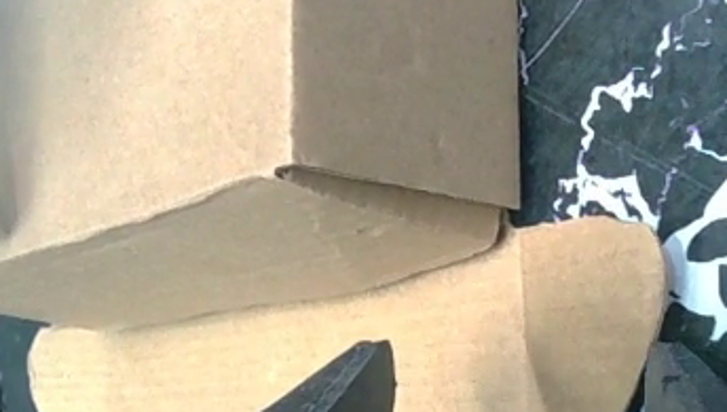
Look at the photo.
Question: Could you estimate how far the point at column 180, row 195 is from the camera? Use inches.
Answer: about 6.6in

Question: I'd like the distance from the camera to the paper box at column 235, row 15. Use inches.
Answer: about 6.4in

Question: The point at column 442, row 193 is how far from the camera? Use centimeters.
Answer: about 16.1cm

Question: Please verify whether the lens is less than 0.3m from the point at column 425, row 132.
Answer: yes

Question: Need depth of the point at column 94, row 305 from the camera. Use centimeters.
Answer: about 24.9cm

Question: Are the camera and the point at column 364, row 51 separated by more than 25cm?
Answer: no

